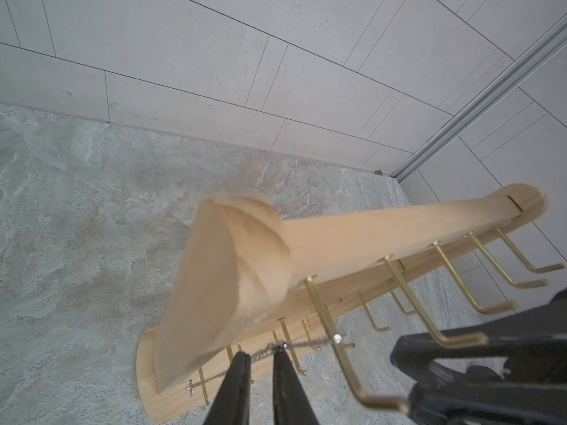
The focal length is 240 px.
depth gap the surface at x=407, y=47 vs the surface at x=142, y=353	9.4 inches
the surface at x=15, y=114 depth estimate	12.1 inches
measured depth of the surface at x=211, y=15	13.4 inches
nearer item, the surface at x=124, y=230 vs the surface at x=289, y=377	the surface at x=289, y=377
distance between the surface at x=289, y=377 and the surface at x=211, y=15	16.6 inches
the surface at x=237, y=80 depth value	16.4 inches
